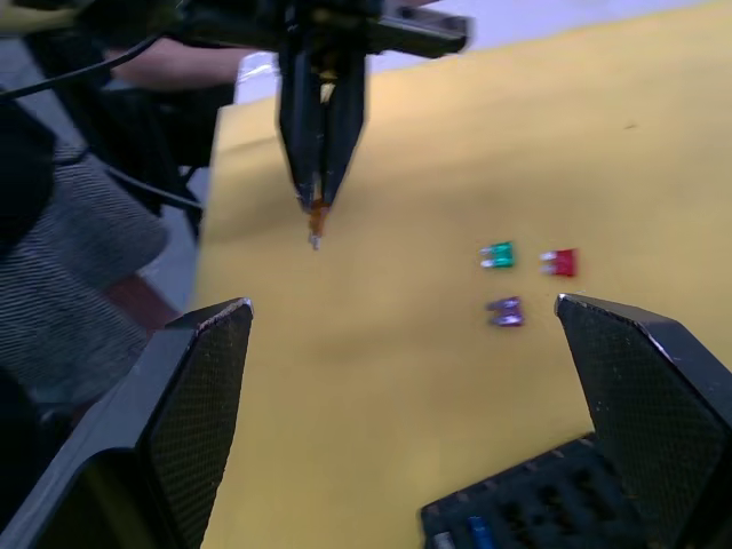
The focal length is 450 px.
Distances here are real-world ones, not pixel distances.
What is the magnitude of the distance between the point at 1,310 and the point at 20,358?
70mm

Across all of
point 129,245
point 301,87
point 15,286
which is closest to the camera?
point 301,87

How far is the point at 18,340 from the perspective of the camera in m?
0.526

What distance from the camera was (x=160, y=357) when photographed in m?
0.068

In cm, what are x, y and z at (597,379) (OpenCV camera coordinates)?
(4.6, 2.1, 8.9)

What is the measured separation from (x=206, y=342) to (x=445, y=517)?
0.529ft

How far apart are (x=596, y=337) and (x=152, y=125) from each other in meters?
0.975

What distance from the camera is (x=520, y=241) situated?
292 mm

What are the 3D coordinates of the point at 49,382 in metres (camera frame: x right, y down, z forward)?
(-0.420, 0.147, 0.585)

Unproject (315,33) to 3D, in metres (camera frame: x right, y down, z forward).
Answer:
(-0.020, -0.095, 0.177)

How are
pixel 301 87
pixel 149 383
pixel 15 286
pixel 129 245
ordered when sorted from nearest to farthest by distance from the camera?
pixel 149 383, pixel 301 87, pixel 15 286, pixel 129 245

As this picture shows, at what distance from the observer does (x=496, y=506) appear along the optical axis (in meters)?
0.190

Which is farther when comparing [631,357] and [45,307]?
[45,307]

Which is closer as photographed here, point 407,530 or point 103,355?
point 407,530

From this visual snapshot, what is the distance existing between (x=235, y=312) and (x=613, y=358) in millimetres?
74

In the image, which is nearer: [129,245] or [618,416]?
[618,416]

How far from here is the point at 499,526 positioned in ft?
0.599

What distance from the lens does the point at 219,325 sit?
0.082 meters

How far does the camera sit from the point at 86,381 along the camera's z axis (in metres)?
0.623

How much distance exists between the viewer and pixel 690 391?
6.3cm

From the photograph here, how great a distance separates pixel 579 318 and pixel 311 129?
4.65 inches

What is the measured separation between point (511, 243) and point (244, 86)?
0.375 metres

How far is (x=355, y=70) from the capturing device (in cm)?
18.4
